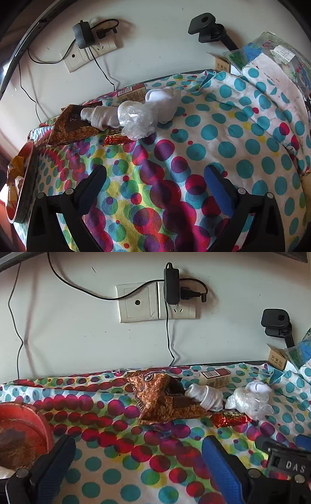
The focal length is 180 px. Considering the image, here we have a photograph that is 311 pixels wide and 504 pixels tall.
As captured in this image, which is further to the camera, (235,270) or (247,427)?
(235,270)

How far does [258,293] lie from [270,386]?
238 mm

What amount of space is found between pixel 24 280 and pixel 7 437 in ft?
1.143

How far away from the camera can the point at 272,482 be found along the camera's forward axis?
0.061 metres

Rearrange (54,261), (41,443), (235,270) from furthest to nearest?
(235,270), (54,261), (41,443)

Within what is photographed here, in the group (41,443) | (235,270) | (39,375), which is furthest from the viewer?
(39,375)

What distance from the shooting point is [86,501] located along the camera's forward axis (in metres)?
0.169

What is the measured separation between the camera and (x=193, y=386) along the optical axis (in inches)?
10.82

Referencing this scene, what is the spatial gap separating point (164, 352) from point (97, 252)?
28.1 cm

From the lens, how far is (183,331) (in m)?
0.412

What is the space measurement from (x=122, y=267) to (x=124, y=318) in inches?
4.52

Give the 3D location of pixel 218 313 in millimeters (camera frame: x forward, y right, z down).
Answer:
(395, 155, -156)

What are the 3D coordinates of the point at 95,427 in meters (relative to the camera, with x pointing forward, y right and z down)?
(0.278, -0.099, 0.083)

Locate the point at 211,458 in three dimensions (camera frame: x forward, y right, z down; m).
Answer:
(0.098, 0.035, 0.049)

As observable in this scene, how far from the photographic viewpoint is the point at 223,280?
0.352 metres

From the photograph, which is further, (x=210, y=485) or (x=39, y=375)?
(x=39, y=375)

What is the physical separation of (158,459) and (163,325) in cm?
28.8

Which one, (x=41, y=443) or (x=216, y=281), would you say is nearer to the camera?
(x=41, y=443)

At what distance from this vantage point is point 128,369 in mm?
429

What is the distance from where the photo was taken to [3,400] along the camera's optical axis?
1.089ft

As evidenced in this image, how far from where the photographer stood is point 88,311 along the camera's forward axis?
35.6cm

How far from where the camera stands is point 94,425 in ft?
0.927

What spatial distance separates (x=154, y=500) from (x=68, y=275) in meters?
0.433
